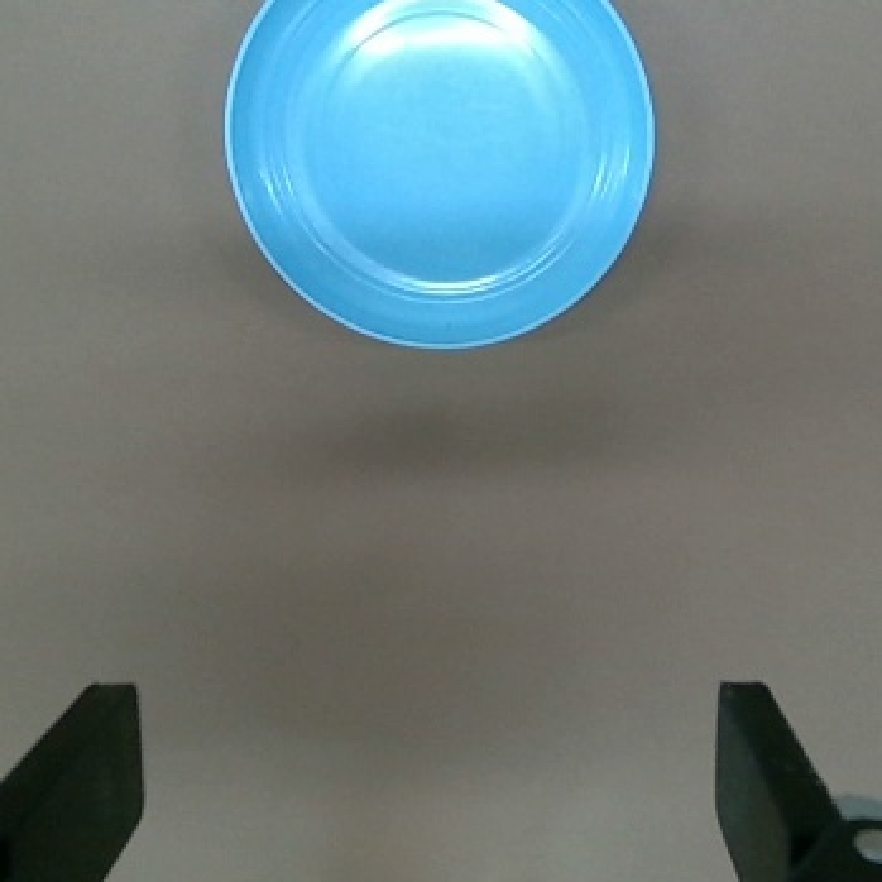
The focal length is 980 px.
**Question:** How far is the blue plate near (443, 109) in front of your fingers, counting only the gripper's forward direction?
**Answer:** 31.6 cm

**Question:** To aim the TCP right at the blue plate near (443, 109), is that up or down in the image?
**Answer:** up

